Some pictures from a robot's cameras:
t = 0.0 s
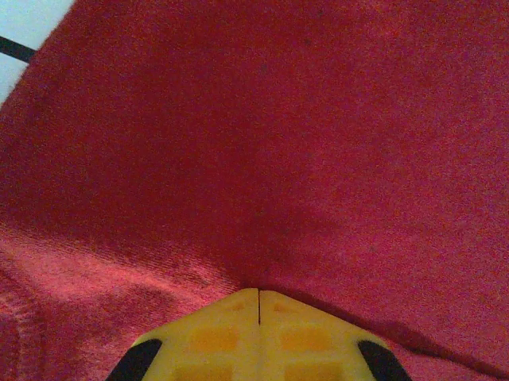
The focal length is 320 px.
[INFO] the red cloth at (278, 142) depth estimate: 9.3 centimeters
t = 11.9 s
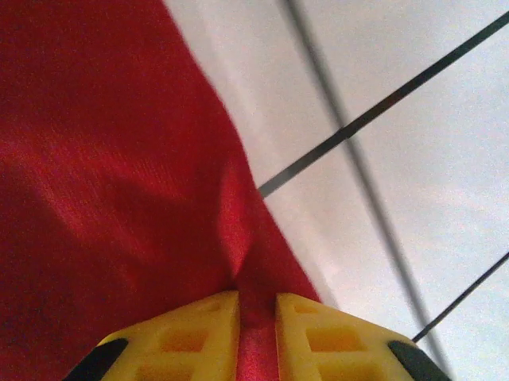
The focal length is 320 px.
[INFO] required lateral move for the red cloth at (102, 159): left
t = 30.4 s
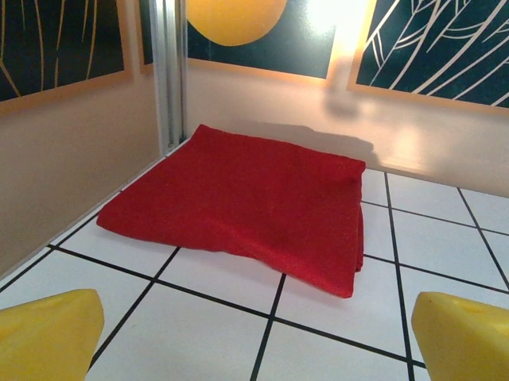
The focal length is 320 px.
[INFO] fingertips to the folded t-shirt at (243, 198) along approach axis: 21.6 centimeters
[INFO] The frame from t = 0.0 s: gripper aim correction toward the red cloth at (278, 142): right by 0.6 centimeters and up by 4.4 centimeters
